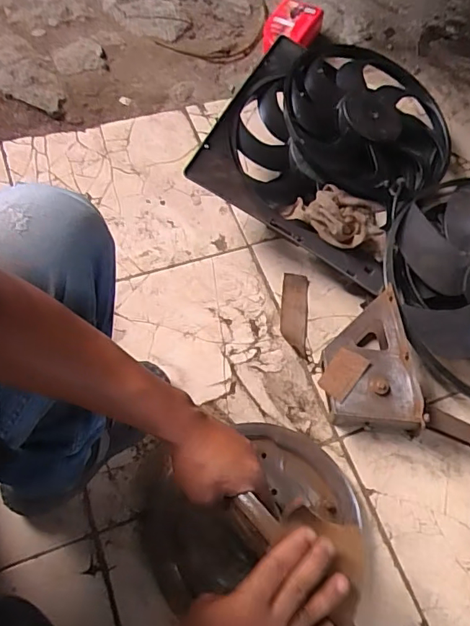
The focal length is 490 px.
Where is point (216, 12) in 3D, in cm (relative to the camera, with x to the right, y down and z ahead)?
(-4.4, -72.1, 117.1)

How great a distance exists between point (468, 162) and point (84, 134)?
0.832m

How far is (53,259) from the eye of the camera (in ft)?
1.380

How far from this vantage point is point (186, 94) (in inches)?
40.96

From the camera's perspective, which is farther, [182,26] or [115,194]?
[182,26]

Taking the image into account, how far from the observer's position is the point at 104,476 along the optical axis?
28.47 inches

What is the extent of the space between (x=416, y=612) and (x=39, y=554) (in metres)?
0.538

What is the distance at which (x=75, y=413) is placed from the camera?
1.861 ft

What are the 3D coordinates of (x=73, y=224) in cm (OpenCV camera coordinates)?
(-14.1, -7.7, 42.7)

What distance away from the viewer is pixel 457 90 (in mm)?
1162

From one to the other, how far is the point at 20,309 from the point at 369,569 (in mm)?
627

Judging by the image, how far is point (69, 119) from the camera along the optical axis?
960mm

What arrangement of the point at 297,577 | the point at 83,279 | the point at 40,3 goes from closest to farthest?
the point at 297,577 < the point at 83,279 < the point at 40,3

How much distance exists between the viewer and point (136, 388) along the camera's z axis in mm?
423

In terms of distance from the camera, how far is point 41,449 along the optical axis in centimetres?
57.2

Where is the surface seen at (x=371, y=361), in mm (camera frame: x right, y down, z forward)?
(220, 78, 789)

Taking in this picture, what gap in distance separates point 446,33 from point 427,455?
1.057m

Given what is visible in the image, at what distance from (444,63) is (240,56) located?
52.3 centimetres

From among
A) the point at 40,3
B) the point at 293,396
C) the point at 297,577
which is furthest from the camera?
the point at 40,3

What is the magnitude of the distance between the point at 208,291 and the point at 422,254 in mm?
396

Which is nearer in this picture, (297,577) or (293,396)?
(297,577)

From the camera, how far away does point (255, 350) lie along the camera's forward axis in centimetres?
84.6
